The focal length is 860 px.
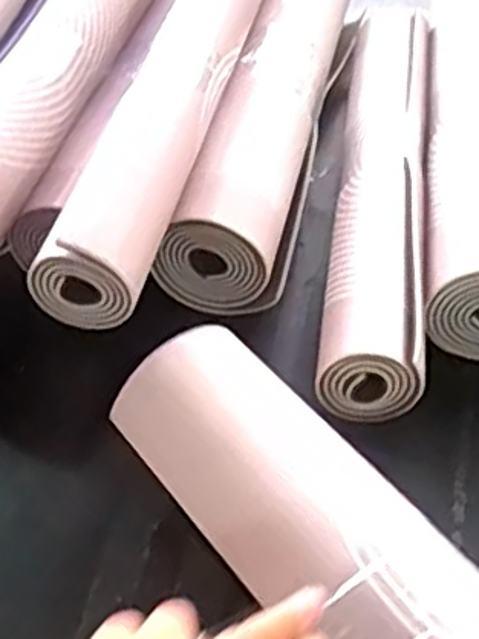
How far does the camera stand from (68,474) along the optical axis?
0.633 meters

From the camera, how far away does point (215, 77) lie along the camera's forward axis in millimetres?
750

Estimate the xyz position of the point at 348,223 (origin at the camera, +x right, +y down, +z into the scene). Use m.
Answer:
(0.091, -0.080, 0.733)

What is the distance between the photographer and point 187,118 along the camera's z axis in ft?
2.280

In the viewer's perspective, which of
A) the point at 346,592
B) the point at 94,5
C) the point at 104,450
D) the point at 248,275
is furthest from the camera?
the point at 94,5

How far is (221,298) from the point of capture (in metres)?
0.715

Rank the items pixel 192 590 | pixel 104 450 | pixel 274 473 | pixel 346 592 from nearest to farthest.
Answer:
pixel 346 592 → pixel 274 473 → pixel 192 590 → pixel 104 450

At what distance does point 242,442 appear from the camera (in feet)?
1.748

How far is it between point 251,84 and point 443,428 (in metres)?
0.369

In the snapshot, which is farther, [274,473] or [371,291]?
[371,291]

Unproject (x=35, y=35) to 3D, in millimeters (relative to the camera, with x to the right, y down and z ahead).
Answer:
(-177, -246, 748)

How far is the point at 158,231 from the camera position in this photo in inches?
25.09

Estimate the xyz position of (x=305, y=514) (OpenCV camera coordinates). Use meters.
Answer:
(0.038, 0.114, 0.498)

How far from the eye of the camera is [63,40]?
769mm

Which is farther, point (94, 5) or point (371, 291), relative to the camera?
point (94, 5)

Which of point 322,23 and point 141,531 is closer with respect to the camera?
point 141,531

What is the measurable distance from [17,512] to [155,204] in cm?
24.8

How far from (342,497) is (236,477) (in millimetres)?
64

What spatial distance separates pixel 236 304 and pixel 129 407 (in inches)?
6.91

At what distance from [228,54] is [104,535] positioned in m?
0.440

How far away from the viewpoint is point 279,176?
2.456 feet

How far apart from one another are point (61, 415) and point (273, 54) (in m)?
0.423

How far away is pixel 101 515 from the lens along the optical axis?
61.2 centimetres
